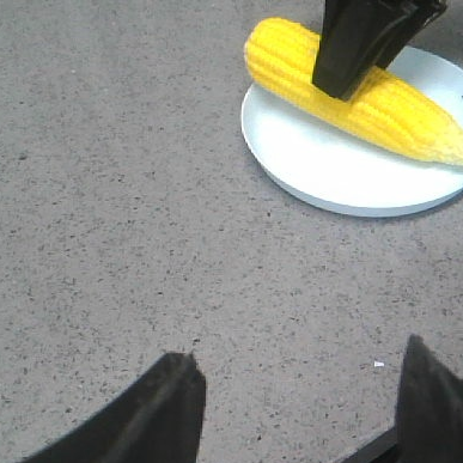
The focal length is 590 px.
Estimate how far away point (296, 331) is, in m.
0.333
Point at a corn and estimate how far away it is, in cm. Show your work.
Pixel: (389, 113)
Edge pixels: (348, 131), (382, 69)
Size in the image = sqrt((382 - 348)^2 + (131 - 69)^2) = 71 px
Physical size: about 4.6 cm
Distance = focal length * physical size / size in the image = 590 * 4.6 / 71 = 38.2 cm
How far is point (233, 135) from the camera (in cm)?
43.5
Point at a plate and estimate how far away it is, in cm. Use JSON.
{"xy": [341, 174], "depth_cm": 40.4}
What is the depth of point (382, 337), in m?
0.331
